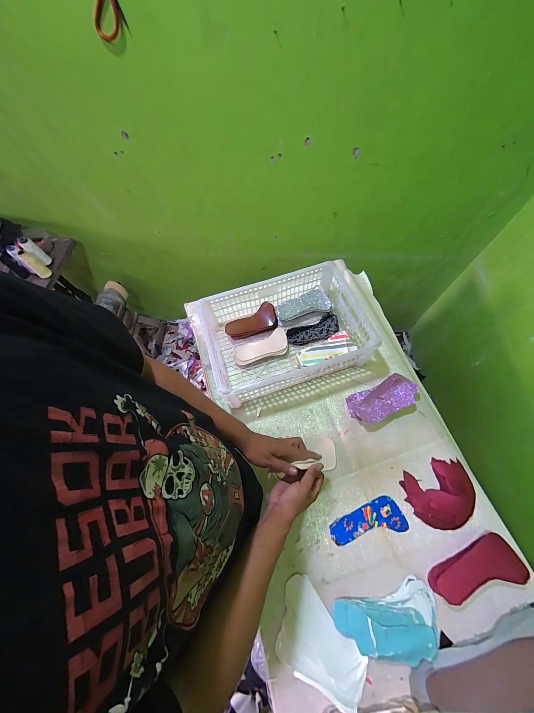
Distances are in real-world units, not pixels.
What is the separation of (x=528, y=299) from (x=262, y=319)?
86.9 cm

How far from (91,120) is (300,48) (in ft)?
2.037

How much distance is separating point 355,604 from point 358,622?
26 millimetres

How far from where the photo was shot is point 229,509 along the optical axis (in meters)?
0.352

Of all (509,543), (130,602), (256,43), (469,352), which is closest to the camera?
(130,602)

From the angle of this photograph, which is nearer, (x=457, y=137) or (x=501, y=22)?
(x=501, y=22)

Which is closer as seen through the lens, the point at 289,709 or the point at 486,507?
the point at 289,709

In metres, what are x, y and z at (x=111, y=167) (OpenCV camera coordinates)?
(-0.536, -0.649, 0.838)

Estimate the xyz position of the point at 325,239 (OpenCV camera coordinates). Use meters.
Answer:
(0.242, -0.484, 1.011)

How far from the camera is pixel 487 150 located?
2.235 ft

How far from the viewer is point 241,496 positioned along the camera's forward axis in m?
0.401

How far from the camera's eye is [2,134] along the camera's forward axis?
0.780 meters

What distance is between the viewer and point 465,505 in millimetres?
558

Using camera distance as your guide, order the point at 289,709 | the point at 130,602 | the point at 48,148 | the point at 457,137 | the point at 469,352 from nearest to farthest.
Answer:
the point at 130,602, the point at 289,709, the point at 457,137, the point at 48,148, the point at 469,352

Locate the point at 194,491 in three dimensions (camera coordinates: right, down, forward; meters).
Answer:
(-0.088, 0.164, 0.297)

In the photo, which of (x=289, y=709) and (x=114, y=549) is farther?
(x=289, y=709)

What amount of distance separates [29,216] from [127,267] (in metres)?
0.388

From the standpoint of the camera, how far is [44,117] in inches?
28.66

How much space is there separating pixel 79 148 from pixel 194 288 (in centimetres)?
69.6

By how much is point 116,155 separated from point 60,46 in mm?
223

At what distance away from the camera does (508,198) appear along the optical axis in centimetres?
77.3

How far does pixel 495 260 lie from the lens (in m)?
0.911

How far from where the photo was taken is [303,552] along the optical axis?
0.571m
